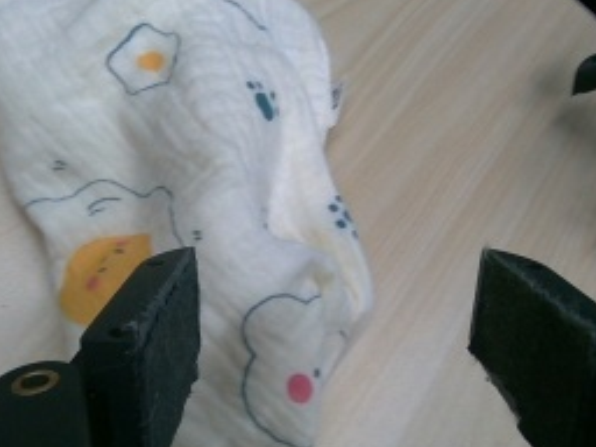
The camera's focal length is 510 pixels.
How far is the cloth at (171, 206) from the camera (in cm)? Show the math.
True size ≈ 10.3 cm
Edge pixels: (43, 232), (328, 175)
Apparent size = √((328 - 43)² + (232 - 175)²) = 291 px
Distance from the camera = focal length × true size / apparent size = 510 × 10.3 / 291 = 18.1 cm
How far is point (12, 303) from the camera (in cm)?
16.0
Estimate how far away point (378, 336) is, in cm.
20.1
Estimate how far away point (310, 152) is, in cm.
19.2
